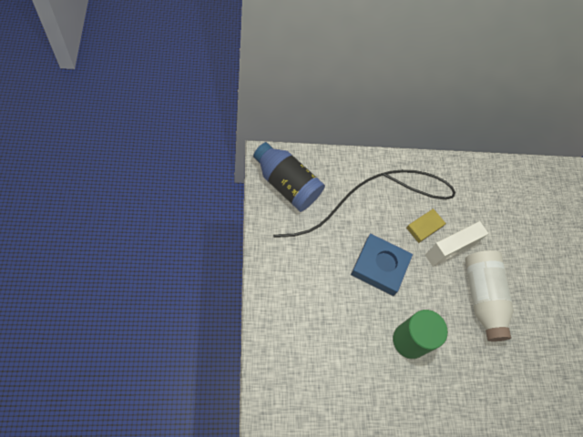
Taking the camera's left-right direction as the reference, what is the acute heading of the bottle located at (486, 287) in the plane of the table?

about 88 degrees

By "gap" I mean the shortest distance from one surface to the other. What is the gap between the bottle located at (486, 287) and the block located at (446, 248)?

about 0.5 inches

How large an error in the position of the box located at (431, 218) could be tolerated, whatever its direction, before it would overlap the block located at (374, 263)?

about 1.2 inches

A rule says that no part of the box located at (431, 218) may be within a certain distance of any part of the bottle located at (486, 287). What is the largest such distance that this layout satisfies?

about 2.2 inches

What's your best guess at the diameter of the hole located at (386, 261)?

about 1.2 inches

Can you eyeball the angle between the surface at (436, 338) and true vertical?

about 90 degrees

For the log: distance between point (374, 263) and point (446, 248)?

about 3.9 inches

